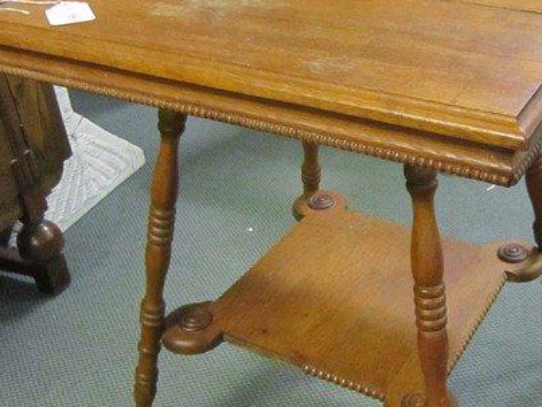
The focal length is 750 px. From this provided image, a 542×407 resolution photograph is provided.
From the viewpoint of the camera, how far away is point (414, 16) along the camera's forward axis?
82 centimetres

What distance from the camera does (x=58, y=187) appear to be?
194 centimetres

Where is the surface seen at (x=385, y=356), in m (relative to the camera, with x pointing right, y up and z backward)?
(0.16, -0.21, -1.03)

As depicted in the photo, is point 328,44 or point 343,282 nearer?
point 328,44

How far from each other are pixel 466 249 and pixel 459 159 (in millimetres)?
618

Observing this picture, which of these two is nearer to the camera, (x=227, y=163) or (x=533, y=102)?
(x=533, y=102)

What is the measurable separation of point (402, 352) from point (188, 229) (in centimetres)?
88

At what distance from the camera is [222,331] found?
1092mm

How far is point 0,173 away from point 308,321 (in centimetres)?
66

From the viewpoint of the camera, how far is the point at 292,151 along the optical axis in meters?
2.12

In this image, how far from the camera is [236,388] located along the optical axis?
4.46 feet

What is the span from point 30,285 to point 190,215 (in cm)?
39

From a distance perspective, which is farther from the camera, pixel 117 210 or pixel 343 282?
pixel 117 210

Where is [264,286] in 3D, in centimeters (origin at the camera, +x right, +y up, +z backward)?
(-1, -13, -118)

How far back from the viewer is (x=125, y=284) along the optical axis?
5.43 ft

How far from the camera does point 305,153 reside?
4.74 ft

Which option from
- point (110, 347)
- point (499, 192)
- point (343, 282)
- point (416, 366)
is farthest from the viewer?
point (499, 192)

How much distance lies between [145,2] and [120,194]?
3.67 feet

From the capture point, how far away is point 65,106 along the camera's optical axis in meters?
1.98

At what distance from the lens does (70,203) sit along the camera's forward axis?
6.26ft

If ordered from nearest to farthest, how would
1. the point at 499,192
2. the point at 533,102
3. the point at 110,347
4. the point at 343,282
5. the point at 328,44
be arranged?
the point at 533,102 → the point at 328,44 → the point at 343,282 → the point at 110,347 → the point at 499,192

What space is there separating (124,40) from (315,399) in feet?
2.49

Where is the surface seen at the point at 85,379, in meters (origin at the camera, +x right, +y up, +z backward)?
(-0.34, -0.32, -1.42)
